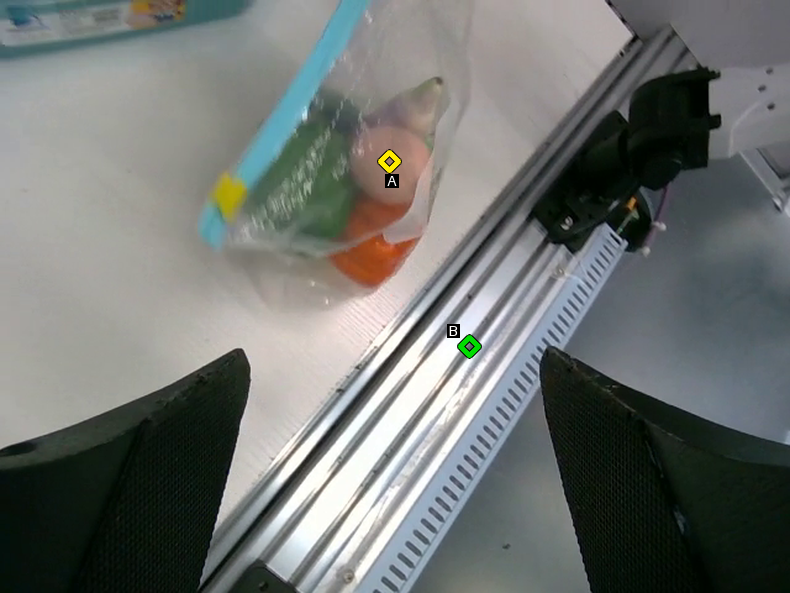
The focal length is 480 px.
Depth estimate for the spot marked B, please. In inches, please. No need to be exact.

18 inches

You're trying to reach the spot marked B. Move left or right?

Right

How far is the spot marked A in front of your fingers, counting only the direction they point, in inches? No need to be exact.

7 inches

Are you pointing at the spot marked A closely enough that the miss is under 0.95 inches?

No

